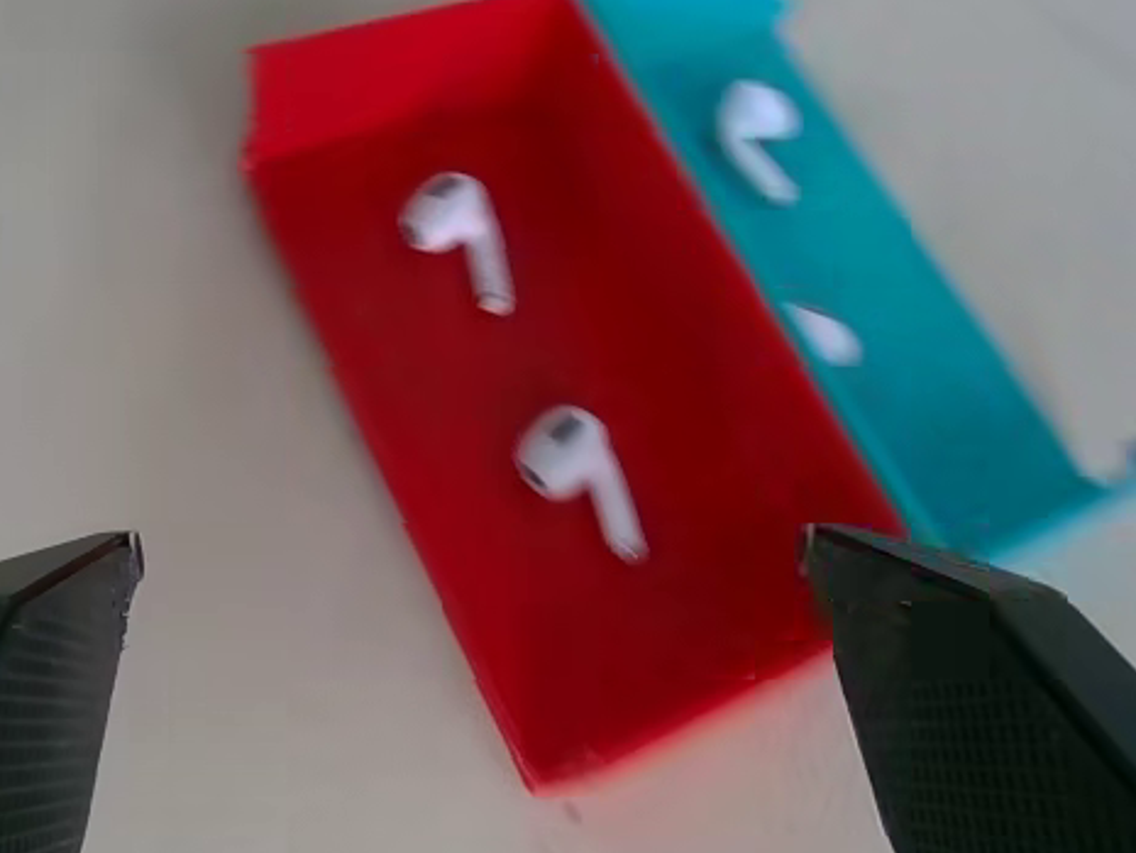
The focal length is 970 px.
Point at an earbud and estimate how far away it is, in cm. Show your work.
Location: (450, 213)
Edge pixels: (418, 189), (507, 269)
Apparent size = √((507 − 418)² + (269 − 189)²) = 120 px
Real size ≈ 2.9 cm
Distance from the camera = focal length × real size / apparent size = 970 × 2.9 / 120 = 23.4 cm
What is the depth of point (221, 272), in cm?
22.8
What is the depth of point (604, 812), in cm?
19.7
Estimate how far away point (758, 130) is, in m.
0.254
